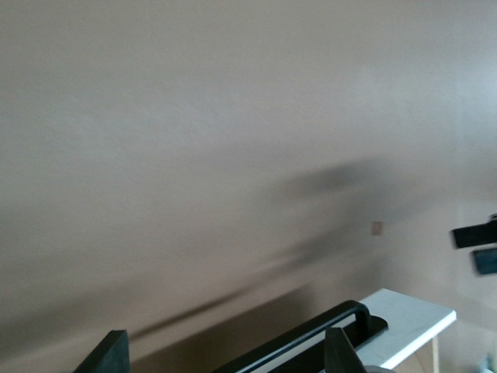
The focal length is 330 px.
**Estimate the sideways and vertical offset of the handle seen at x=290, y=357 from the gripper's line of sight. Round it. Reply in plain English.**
Needs 5 cm to the right and 8 cm down to point at the handle seen at x=290, y=357.

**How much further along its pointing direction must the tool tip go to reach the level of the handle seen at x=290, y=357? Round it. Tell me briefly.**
It's 13 cm.

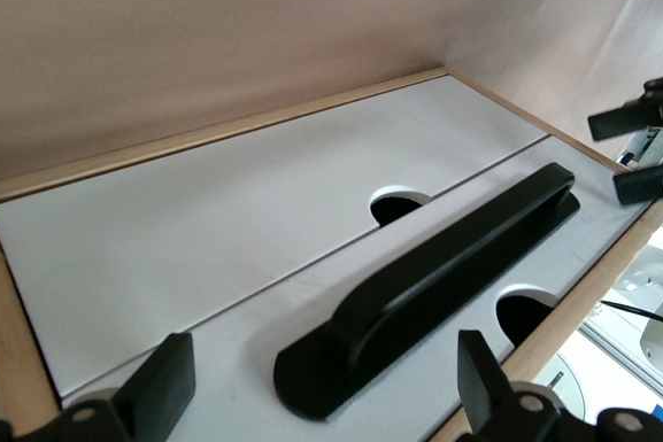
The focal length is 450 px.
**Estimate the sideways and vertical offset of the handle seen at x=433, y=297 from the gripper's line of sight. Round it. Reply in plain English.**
Needs 4 cm to the right and 0 cm up to point at the handle seen at x=433, y=297.

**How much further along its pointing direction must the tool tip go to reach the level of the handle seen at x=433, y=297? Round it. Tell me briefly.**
It's 3 cm.

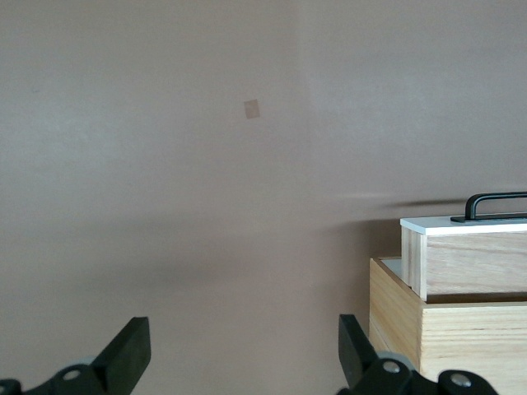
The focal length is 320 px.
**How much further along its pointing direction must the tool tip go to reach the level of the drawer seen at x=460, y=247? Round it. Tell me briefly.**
It's 23 cm.

